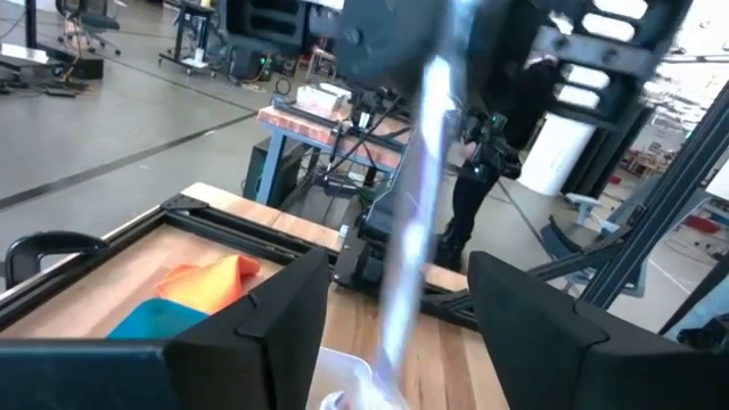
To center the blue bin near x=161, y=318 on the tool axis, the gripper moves 23 cm to the left and 19 cm down.
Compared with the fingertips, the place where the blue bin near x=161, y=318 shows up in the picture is lower.
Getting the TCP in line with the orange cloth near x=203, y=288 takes 21 cm to the left and 19 cm down.
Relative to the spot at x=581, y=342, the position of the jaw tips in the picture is higher.
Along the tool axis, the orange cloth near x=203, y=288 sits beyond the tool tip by 28 cm.
